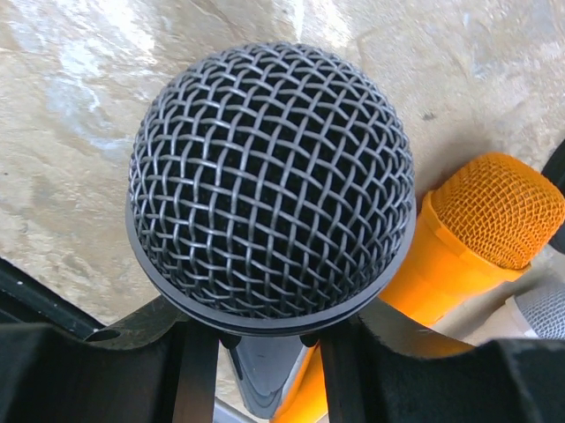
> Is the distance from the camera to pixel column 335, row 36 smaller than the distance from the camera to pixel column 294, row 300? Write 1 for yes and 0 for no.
0
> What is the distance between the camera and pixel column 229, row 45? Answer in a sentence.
The depth is 0.129 m.
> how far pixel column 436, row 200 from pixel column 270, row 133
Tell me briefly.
Best guess: 0.109 m.
